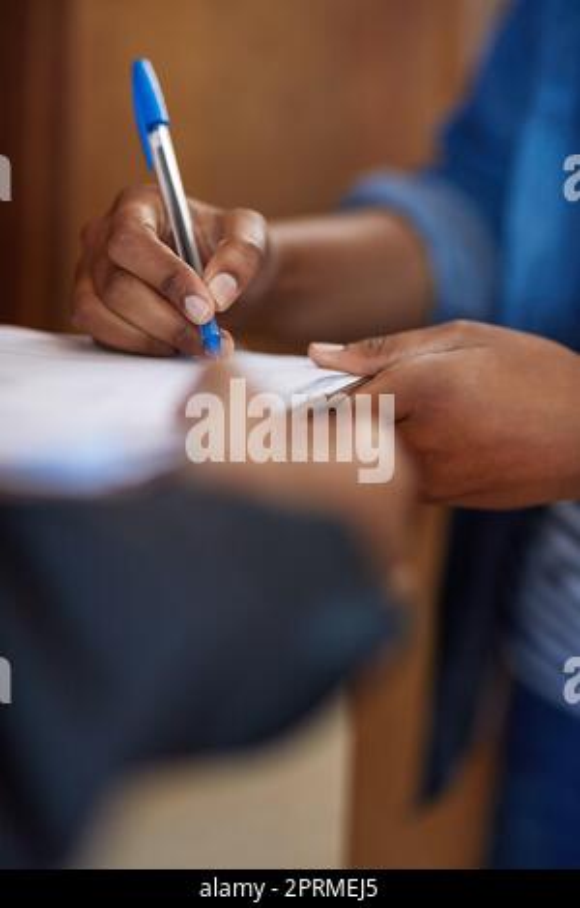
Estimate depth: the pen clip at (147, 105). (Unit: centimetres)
It's roughly 71 centimetres from the lens.
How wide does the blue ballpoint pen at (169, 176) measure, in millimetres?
The blue ballpoint pen at (169, 176): about 10 millimetres.
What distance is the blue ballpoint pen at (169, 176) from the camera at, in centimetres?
About 70 centimetres from the camera.
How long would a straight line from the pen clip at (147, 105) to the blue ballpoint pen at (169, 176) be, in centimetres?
That's roughly 4 centimetres.
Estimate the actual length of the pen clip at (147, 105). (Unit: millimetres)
Best guess, 47 millimetres.
